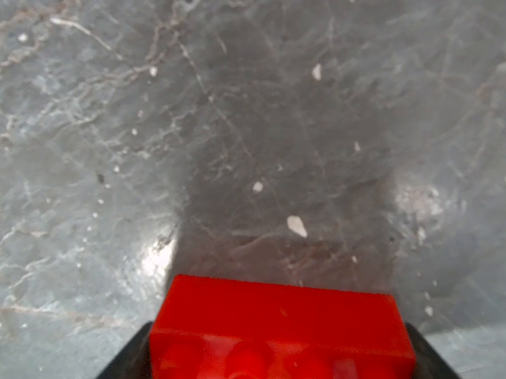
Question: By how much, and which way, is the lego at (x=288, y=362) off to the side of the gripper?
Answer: Right by 0.1 cm.

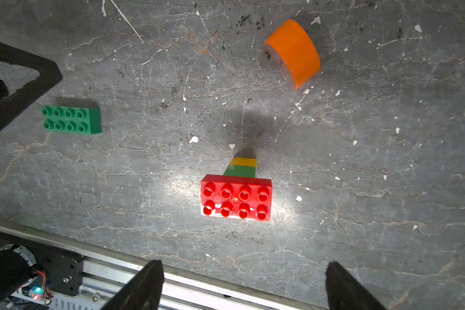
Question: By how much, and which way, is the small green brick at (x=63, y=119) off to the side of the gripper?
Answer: Left by 23.9 cm.

